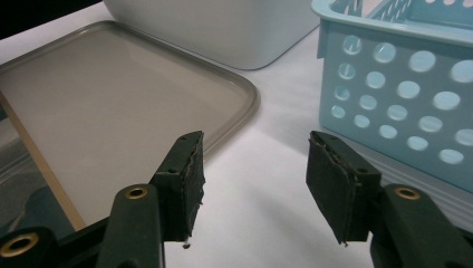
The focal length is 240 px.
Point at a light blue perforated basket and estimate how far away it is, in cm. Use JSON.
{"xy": [396, 98], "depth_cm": 12.1}
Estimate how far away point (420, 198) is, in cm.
6.2
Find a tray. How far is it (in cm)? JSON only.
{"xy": [107, 93], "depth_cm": 24.1}
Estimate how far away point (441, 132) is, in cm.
11.7
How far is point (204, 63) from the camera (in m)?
0.246
